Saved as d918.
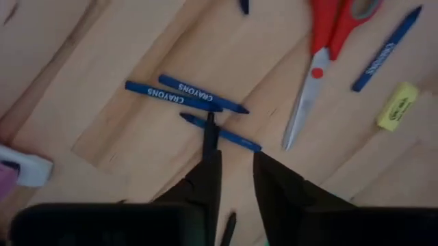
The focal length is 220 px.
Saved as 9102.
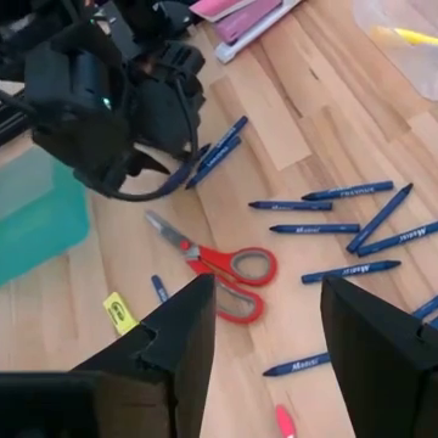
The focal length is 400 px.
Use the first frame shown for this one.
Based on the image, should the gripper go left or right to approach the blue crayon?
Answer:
Left
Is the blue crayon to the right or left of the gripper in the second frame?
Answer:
Right
